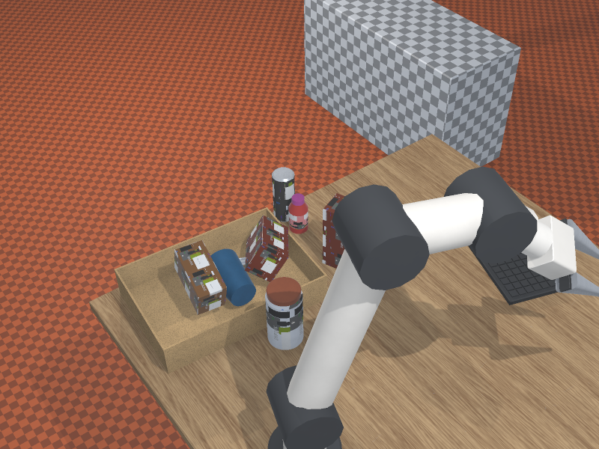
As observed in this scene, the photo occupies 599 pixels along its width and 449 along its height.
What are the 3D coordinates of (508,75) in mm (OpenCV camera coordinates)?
(760, -542, 2837)

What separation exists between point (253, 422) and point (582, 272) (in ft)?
2.705

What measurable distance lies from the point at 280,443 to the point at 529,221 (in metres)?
0.607

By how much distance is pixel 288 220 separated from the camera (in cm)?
189.1

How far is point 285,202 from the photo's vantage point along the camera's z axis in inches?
72.81

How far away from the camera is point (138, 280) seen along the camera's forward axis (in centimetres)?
173.3

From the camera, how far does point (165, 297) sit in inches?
67.56

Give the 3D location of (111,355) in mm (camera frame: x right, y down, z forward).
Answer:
(-585, 408, 2419)

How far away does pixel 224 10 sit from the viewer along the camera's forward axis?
4076 mm

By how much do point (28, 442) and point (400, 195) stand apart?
1.253 m

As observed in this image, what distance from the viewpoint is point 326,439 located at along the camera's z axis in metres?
1.302

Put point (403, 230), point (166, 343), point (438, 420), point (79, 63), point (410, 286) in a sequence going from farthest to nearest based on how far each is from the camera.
1. point (79, 63)
2. point (410, 286)
3. point (166, 343)
4. point (438, 420)
5. point (403, 230)

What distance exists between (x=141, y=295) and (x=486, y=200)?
870mm

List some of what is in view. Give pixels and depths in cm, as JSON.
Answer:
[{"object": "bottle", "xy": [298, 214], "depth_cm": 182.2}, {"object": "can", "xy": [282, 192], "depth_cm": 182.8}]

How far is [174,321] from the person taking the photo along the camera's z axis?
1.665 m

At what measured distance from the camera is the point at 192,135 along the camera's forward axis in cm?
326.9

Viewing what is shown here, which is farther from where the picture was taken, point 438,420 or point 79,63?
point 79,63

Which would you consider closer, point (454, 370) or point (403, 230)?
point (403, 230)
